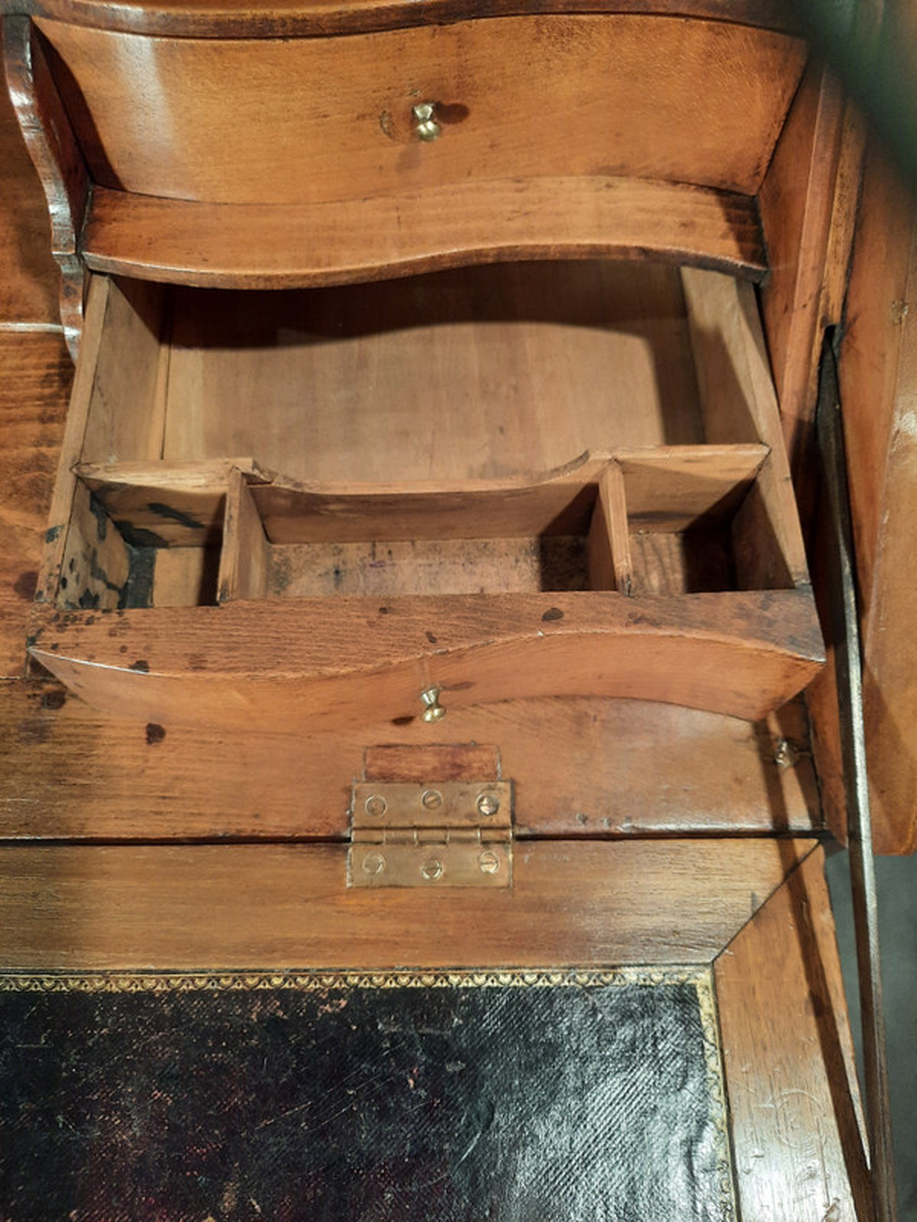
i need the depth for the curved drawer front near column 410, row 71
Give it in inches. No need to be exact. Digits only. 16
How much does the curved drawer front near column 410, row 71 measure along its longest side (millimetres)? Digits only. 240
